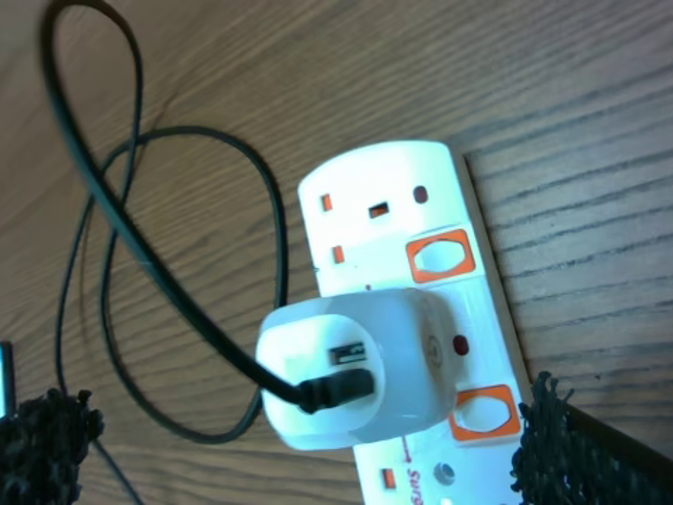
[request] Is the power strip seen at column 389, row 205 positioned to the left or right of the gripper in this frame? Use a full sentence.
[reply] Relative to my fingers, the power strip seen at column 389, row 205 is on my right.
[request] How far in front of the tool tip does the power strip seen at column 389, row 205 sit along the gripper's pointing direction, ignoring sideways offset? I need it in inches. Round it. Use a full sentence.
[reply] In the pointing direction, the distance still to close between the jaws and the power strip seen at column 389, row 205 is 4 in.
